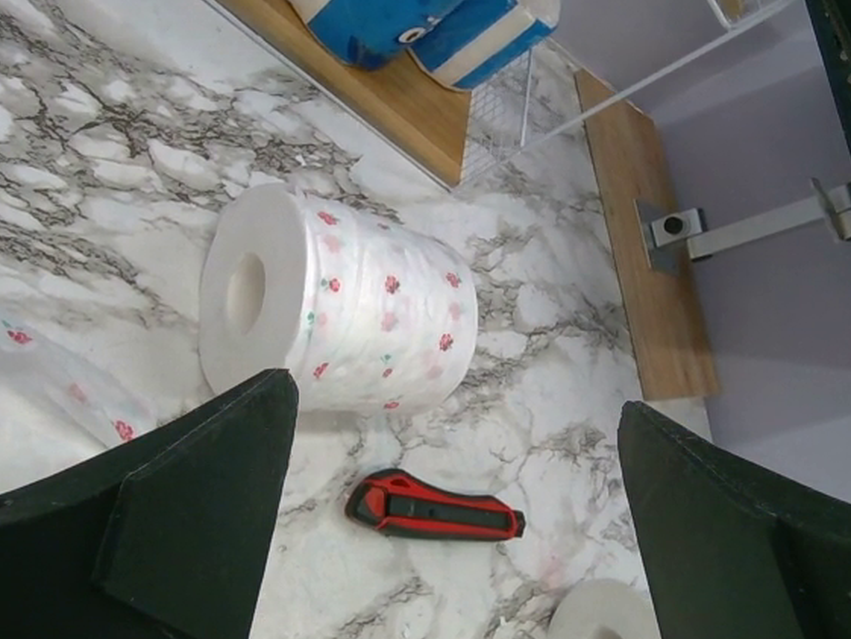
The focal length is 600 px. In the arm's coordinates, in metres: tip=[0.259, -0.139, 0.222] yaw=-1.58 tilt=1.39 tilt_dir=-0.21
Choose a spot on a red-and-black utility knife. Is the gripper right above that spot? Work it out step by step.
Red-and-black utility knife: pixel (392, 501)
Going straight down, the gripper lands at: (136, 505)
Offset right in the image: about 0.140 m
Offset up in the image: about 0.017 m
Image right, in the arm's axes = (cos(yaw), sin(yaw)) = (cos(-1.58), sin(-1.58)) = (-0.009, -1.000)
Image up, in the arm's axes = (-sin(yaw), cos(yaw)) = (1.000, -0.009)
Move = offset right * image right + offset up * image up = 0.140 * (-0.009, -1.000) + 0.017 * (1.000, -0.009) = (0.016, -0.140) m
Target = tip + move = (0.259, -0.139) + (0.016, -0.140) = (0.275, -0.279) m
Distance to move = sqrt(0.016^2 + (-0.140)^2) = 0.141 m
Lined up (within 0.02 m)? 0.141 >= 0.02, so no
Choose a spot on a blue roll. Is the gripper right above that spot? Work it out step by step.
Blue roll: pixel (366, 15)
Going straight down, the gripper lands at: (136, 505)
Offset right in the image: about 0.050 m
Offset up in the image: about 0.324 m
Image right, in the arm's axes = (cos(yaw), sin(yaw)) = (cos(-1.58), sin(-1.58)) = (-0.009, -1.000)
Image up, in the arm's axes = (-sin(yaw), cos(yaw)) = (1.000, -0.009)
Move = offset right * image right + offset up * image up = 0.050 * (-0.009, -1.000) + 0.324 * (1.000, -0.009) = (0.324, -0.053) m
Target = tip + move = (0.259, -0.139) + (0.324, -0.053) = (0.583, -0.192) m
Distance to move = sqrt(0.324^2 + (-0.053)^2) = 0.328 m
Lined up (within 0.02 m)? 0.328 >= 0.02, so no
